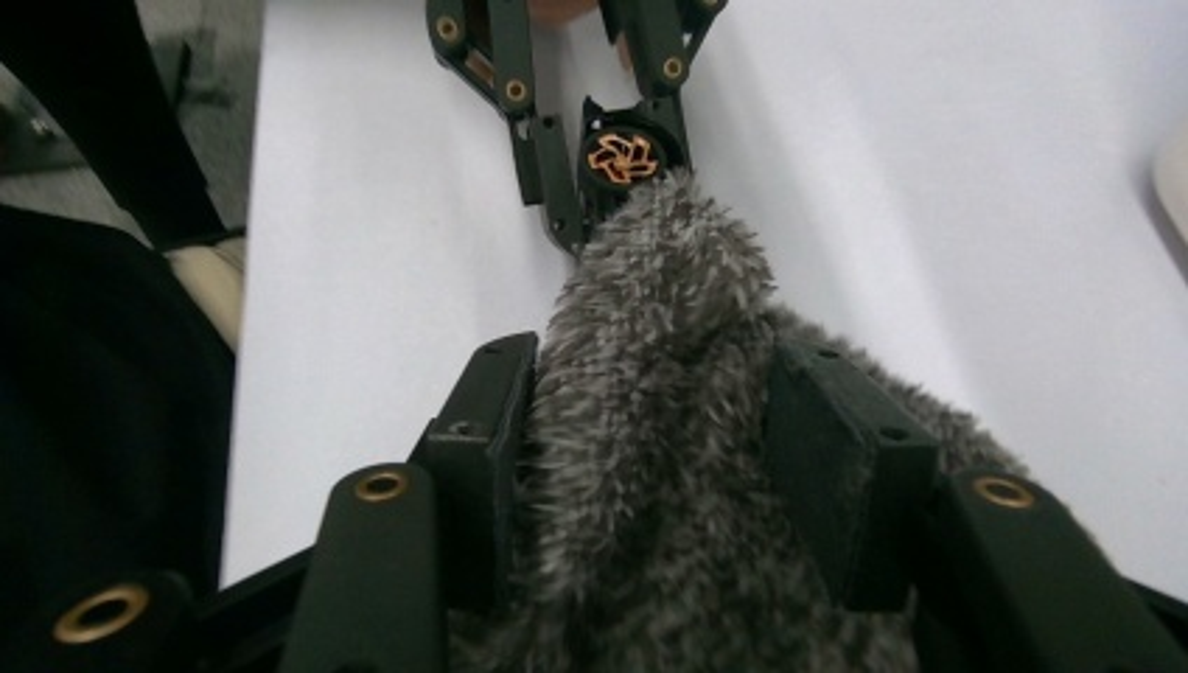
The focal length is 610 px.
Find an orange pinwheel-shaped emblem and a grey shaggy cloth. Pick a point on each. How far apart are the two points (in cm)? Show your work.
Orange pinwheel-shaped emblem: pixel (620, 161), depth: about 15.5 cm
Grey shaggy cloth: pixel (671, 581), depth: about 8.4 cm
Offset in the image plane: about 7.8 cm
Depth offset = 15.5 - 8.4 = 7.1 cm
Distance = sqrt(offset in the image plane^2 + depth offset^2) = sqrt(7.8^2 + 7.1^2) = 10.5 cm
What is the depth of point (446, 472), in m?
0.07
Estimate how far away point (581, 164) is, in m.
0.16
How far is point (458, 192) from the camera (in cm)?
22.8
